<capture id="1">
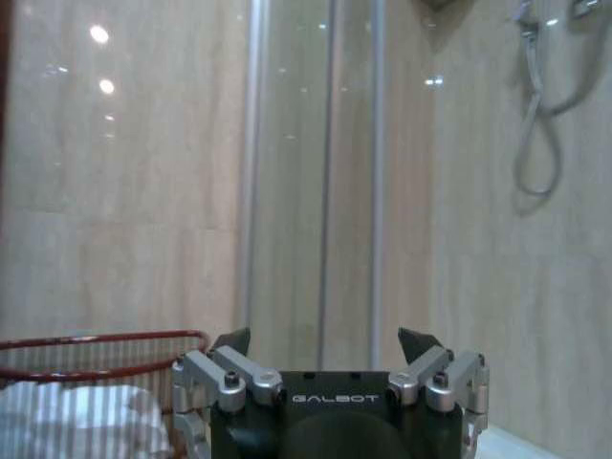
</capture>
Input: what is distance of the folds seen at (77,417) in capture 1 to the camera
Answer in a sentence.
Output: Measured from the camera, the folds seen at (77,417) in capture 1 is 508 mm away.
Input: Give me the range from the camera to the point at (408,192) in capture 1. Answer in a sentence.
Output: From the lens, the point at (408,192) in capture 1 is about 1303 mm away.
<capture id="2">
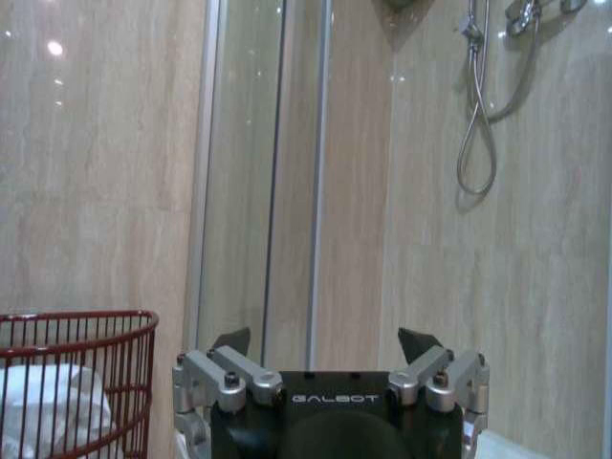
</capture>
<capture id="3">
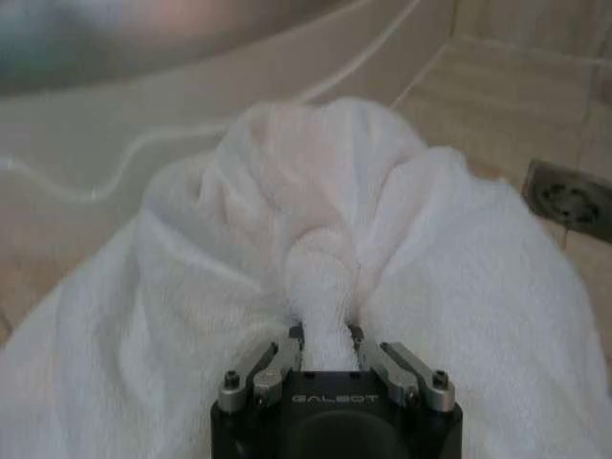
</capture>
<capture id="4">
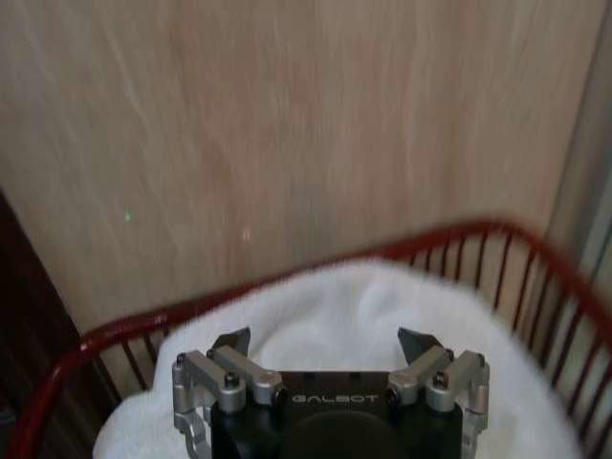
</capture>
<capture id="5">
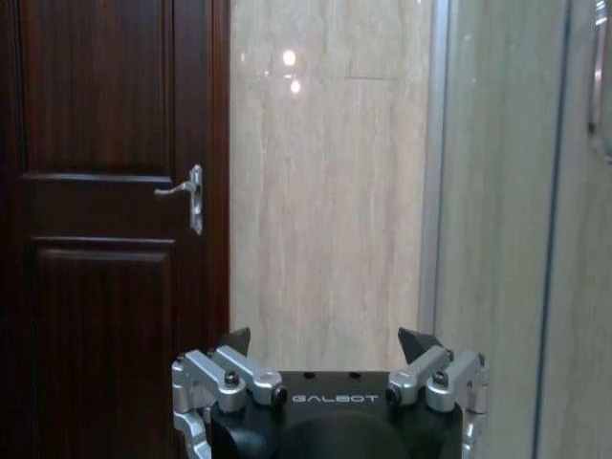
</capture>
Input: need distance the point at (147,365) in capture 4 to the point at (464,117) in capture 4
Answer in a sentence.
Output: The point at (147,365) in capture 4 and the point at (464,117) in capture 4 sit about 337 mm from each other.
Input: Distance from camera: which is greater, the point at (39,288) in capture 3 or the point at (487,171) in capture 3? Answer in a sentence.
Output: From the camera's viewpoint, the farther of the point at (39,288) in capture 3 and the point at (487,171) in capture 3 is the point at (487,171) in capture 3.
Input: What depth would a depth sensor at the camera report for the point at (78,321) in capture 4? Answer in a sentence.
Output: The point at (78,321) in capture 4 lies at roughly 274 mm from the camera.
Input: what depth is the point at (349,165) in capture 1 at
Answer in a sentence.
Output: From the lens, the point at (349,165) in capture 1 is about 1139 mm away.
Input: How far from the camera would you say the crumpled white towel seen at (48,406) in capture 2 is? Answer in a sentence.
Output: The camera sees the crumpled white towel seen at (48,406) in capture 2 at a depth of 520 mm.
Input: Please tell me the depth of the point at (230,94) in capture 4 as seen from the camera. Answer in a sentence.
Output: The distance between the lens and the point at (230,94) in capture 4 is 235 mm.
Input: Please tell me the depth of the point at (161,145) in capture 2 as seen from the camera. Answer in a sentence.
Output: Along the camera's viewing axis, the point at (161,145) in capture 2 is 852 mm out.
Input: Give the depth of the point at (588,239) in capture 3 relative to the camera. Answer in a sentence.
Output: The point at (588,239) in capture 3 lies at roughly 368 mm from the camera.
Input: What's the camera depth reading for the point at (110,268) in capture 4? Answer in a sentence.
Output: The point at (110,268) in capture 4 has a depth from the camera of 264 mm.
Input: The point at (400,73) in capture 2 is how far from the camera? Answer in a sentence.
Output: From where the picture was taken, the point at (400,73) in capture 2 is about 1452 mm away.
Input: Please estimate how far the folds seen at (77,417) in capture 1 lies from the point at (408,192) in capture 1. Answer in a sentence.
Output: The real-world distance between the folds seen at (77,417) in capture 1 and the point at (408,192) in capture 1 is approximately 1188 mm.
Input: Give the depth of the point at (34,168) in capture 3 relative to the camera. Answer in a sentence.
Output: The camera sees the point at (34,168) in capture 3 at a depth of 327 mm.
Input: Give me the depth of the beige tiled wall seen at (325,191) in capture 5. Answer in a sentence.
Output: The scene depth at the beige tiled wall seen at (325,191) in capture 5 is 814 mm.
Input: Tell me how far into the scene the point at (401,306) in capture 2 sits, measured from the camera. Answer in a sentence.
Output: Measured from the camera, the point at (401,306) in capture 2 is 1324 mm away.
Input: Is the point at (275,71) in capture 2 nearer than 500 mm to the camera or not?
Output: Nope
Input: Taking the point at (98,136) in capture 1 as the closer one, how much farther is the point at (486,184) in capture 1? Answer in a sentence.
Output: The depth of the point at (486,184) in capture 1 minus the depth of the point at (98,136) in capture 1 comes out to 442 mm.
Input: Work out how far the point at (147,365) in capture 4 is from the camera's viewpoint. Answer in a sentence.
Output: From the lens, the point at (147,365) in capture 4 is about 280 mm away.
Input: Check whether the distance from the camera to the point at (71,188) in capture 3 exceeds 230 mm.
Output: Yep
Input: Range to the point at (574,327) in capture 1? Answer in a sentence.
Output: Seen from the camera, the point at (574,327) in capture 1 lies at a depth of 916 mm.
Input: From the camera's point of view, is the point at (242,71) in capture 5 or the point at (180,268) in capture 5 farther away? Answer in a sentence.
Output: In terms of distance to the camera, between the point at (180,268) in capture 5 and the point at (242,71) in capture 5 the larger belongs to the point at (180,268) in capture 5.
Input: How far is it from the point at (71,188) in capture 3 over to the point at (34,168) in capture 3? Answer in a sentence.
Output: Between the point at (71,188) in capture 3 and the point at (34,168) in capture 3, the distance is 34 mm.
